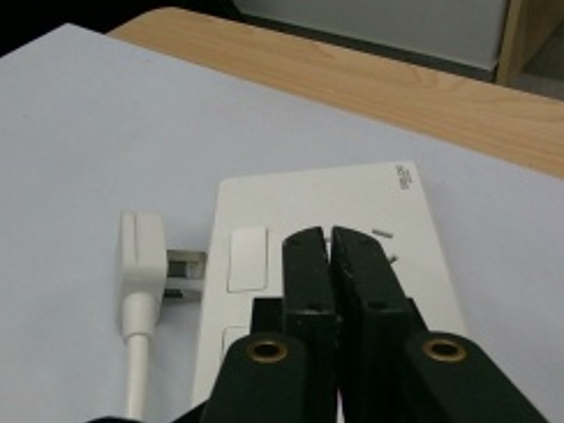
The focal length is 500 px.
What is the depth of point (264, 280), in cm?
17.6
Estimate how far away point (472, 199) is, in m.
0.226
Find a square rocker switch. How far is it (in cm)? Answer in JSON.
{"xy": [250, 260], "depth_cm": 18.4}
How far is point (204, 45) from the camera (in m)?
0.411
